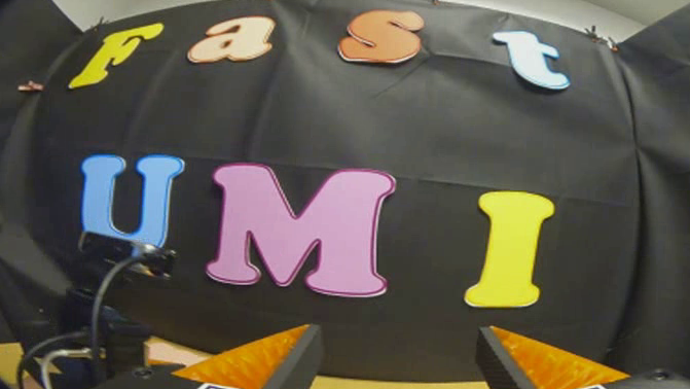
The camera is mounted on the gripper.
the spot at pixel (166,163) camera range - 66cm.
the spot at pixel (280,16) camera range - 69cm.
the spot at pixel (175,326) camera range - 64cm.
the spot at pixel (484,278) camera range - 56cm.
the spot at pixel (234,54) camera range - 69cm.
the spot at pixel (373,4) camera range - 66cm.
